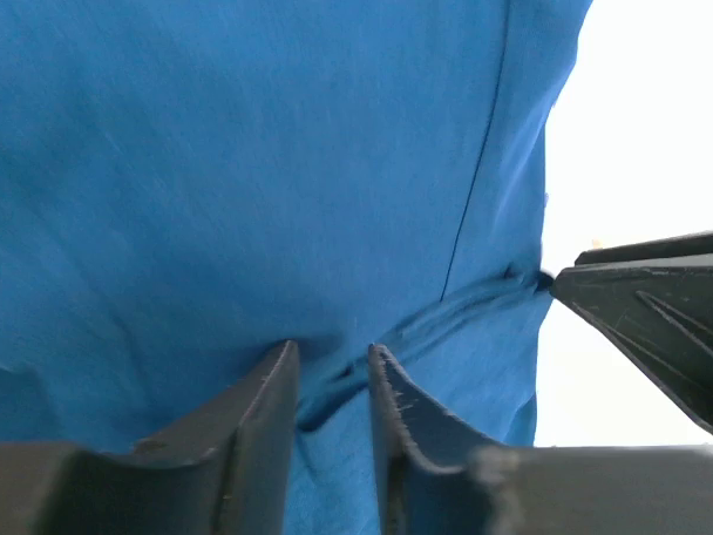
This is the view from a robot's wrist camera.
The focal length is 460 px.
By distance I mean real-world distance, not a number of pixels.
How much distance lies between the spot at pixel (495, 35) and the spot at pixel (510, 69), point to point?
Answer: 1.4 cm.
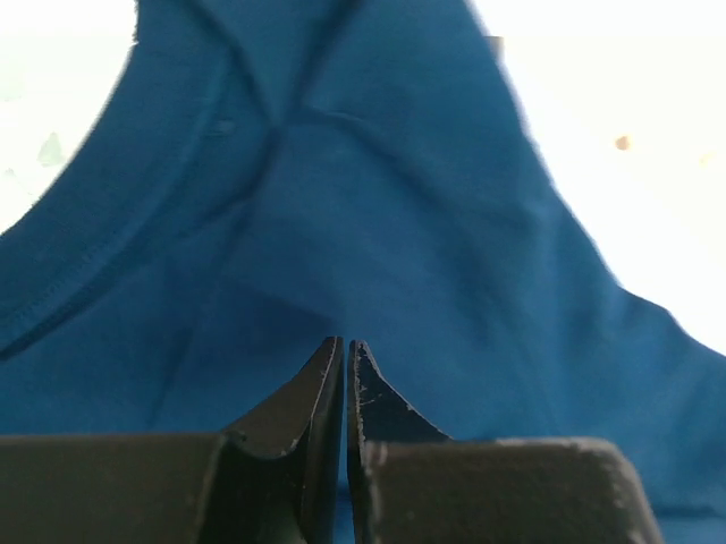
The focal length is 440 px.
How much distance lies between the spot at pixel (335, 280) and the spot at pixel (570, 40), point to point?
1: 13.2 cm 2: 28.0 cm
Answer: 1
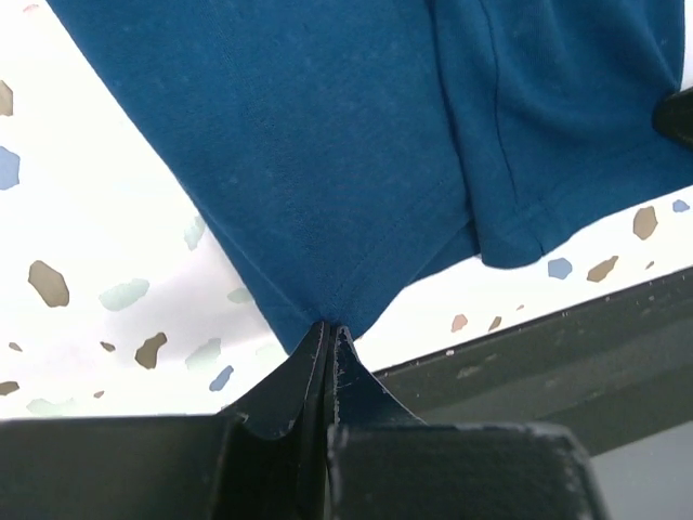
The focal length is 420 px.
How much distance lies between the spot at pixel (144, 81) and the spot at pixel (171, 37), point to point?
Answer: 1.8 cm.
